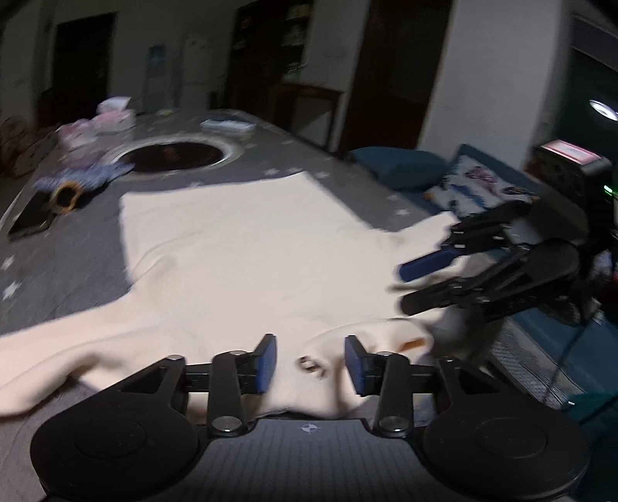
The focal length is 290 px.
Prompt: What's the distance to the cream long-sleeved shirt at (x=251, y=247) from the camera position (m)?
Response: 0.28

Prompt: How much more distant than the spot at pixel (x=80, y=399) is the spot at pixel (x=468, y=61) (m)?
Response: 1.19

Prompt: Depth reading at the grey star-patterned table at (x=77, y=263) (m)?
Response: 0.22

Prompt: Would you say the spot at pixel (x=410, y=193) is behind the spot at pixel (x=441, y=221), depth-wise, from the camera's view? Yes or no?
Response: yes

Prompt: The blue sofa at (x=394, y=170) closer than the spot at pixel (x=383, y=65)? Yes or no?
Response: yes

